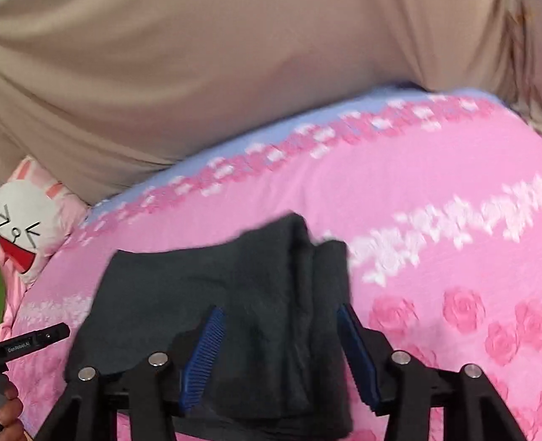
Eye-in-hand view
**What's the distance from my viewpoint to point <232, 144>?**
About 55.3 centimetres.

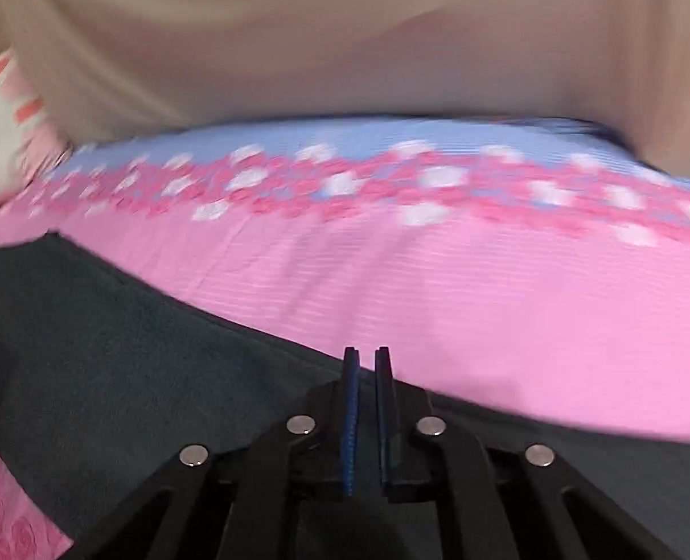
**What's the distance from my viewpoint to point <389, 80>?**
About 35.5 centimetres.

